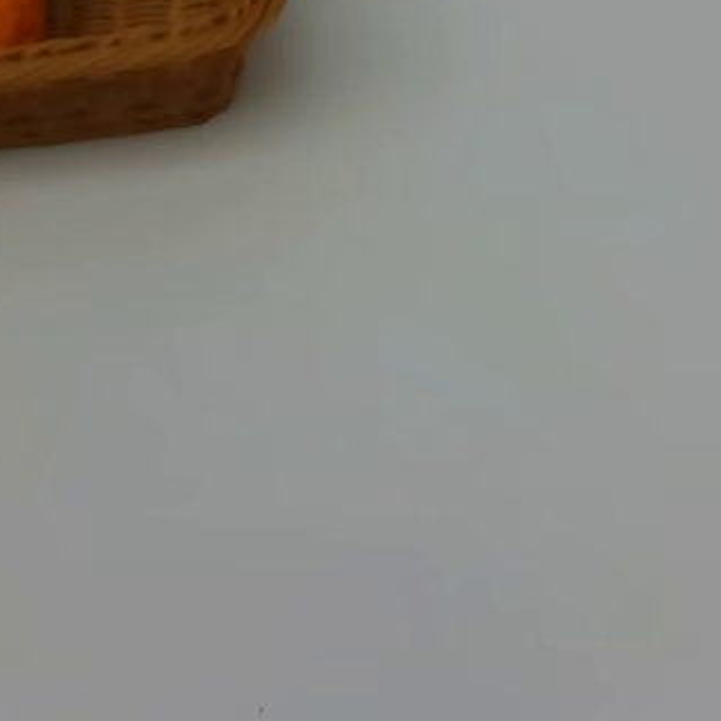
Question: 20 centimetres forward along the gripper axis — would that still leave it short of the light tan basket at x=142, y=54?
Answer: Yes

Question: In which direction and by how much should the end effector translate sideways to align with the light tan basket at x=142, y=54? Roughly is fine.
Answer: From here, 4 centimetres to the left.

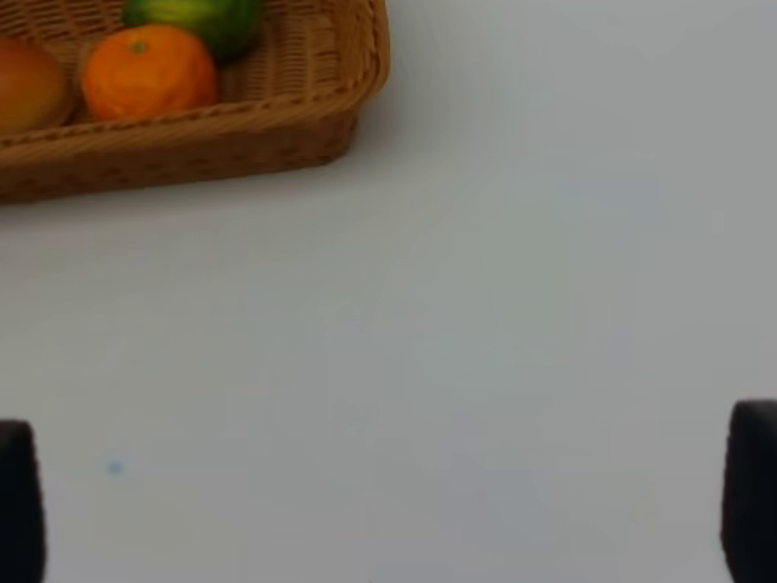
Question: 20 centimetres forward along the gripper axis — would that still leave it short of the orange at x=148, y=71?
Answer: Yes

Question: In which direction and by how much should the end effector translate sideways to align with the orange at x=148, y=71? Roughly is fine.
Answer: From here, 11 centimetres to the left.

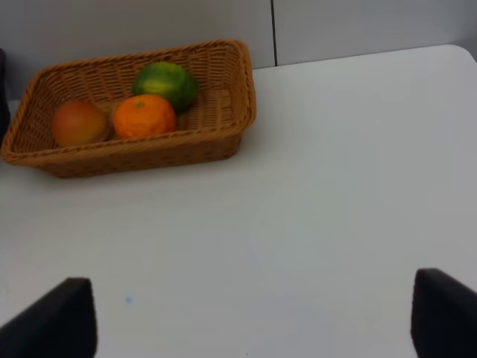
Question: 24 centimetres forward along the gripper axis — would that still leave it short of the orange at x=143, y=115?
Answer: Yes

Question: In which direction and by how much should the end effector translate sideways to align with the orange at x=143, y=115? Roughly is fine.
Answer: From here, 11 centimetres to the left.

